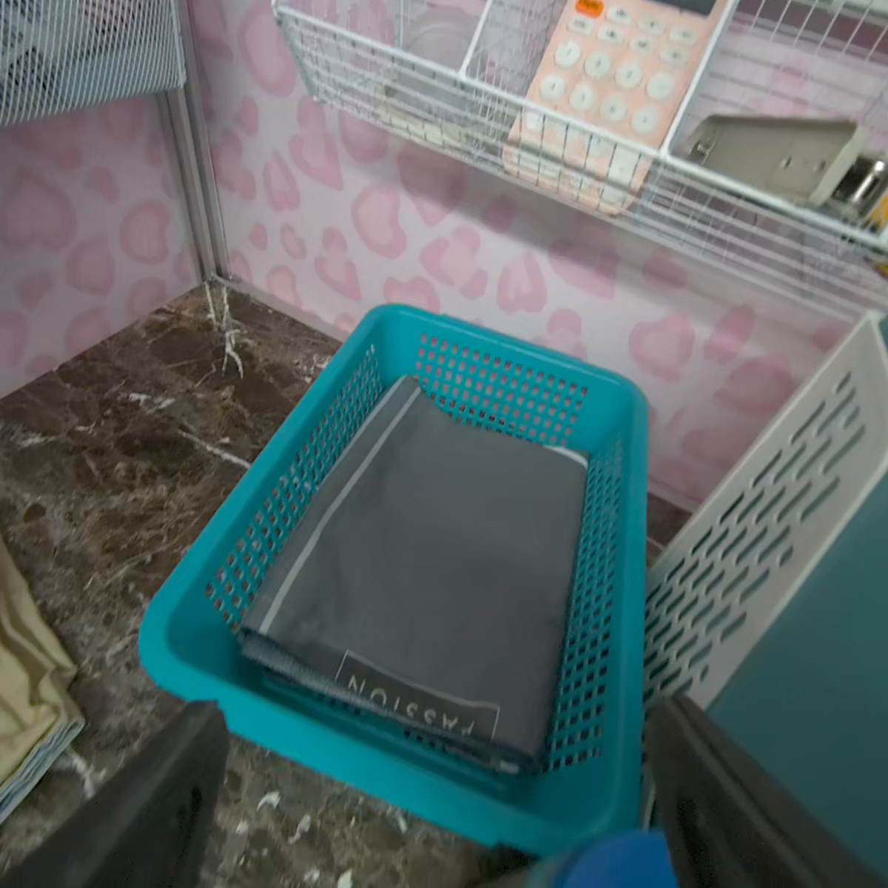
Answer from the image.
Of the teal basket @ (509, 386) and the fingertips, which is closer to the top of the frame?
The teal basket @ (509, 386).
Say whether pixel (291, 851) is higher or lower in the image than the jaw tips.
Lower.
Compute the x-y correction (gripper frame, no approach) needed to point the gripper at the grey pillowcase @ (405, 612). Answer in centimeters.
2.0 cm to the left; 17.0 cm down.
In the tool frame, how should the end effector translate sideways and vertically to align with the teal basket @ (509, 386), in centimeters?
7.2 cm to the right; 8.0 cm down.
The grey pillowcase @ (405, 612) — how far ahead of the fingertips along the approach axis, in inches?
About 8.1 in.
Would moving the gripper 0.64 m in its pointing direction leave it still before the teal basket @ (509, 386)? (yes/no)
No.
